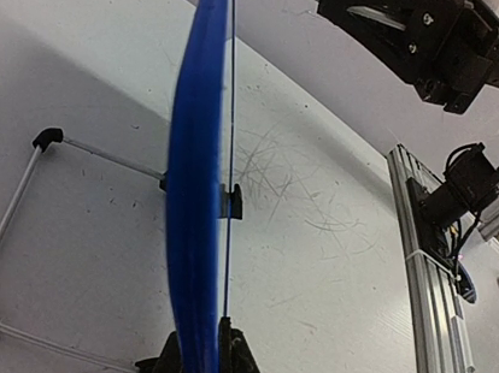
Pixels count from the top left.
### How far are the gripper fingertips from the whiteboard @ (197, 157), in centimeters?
6.4 cm

